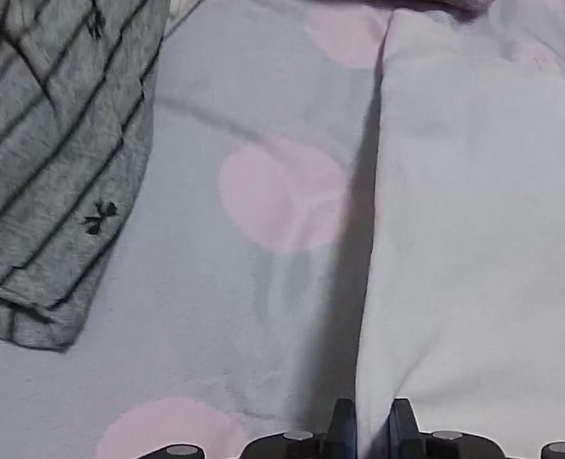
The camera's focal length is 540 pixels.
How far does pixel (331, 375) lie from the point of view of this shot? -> 9.4in
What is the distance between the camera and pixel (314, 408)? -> 9.1in
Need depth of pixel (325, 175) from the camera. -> 11.6in
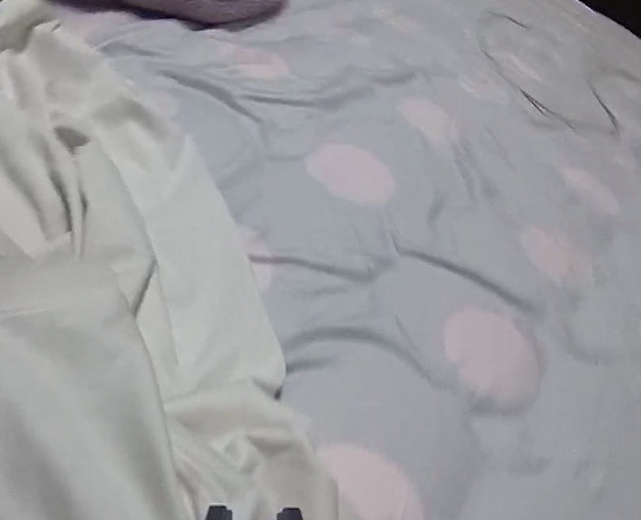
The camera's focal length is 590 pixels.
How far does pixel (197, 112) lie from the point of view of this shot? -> 18.6in
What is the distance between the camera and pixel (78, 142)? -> 14.9in
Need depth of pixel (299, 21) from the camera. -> 26.1in
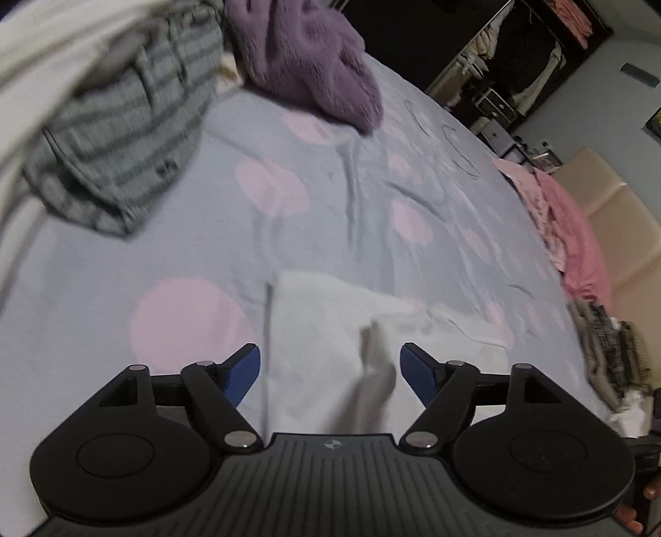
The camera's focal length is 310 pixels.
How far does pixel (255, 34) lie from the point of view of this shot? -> 11.3in
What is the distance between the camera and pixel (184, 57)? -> 8.4in
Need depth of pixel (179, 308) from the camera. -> 6.3in
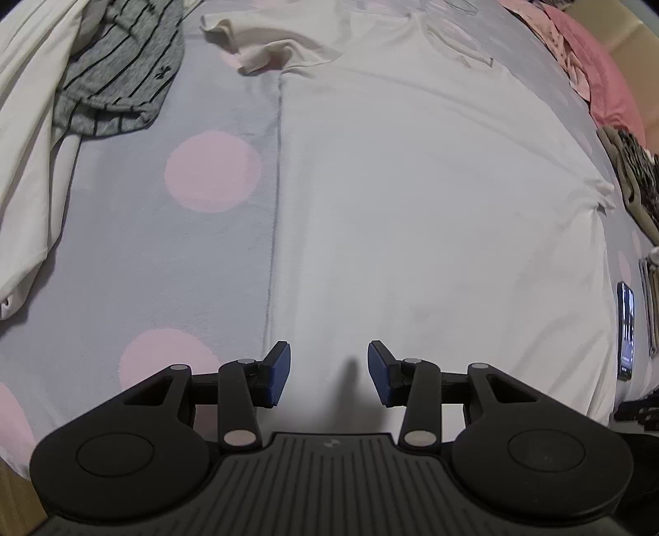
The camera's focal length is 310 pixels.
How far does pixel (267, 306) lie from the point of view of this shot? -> 7.5in
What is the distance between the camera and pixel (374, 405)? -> 7.5in
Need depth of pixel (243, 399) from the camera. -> 3.0in
